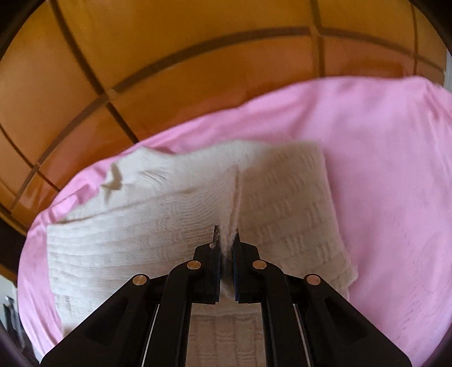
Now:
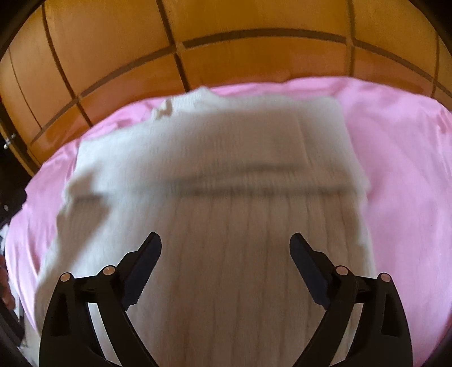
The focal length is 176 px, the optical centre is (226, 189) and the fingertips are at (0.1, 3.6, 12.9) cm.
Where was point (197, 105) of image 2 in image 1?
[139, 176]
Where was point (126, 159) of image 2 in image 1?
[86, 258]
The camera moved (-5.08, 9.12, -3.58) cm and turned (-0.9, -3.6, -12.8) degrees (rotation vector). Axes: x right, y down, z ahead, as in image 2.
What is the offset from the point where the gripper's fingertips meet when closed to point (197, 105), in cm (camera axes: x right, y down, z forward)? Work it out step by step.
In image 1: (139, 176)
Lens distortion: too large to triangulate
Depth ≈ 27.9 cm
Right of the camera ≈ -5.1 cm
Down from the camera ≈ -14.7 cm
Offset = (right, down, depth) - fingertips = (-5.1, -14.7, 27.9) - (0.1, 3.6, 12.9) = (-5.2, -18.3, 15.0) cm
Would closing now pinch that exact spot? no
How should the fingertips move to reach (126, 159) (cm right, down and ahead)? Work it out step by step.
In image 1: (86, 258)
Lens distortion: too large to triangulate
Depth ≈ 20.6 cm
Right of the camera ≈ -13.4 cm
Down from the camera ≈ -4.0 cm
Offset = (right, down, depth) - fingertips = (-13.4, -4.0, 20.6) - (0.1, 3.6, 12.9) = (-13.5, -7.6, 7.7) cm
Would closing now pinch that exact spot? no
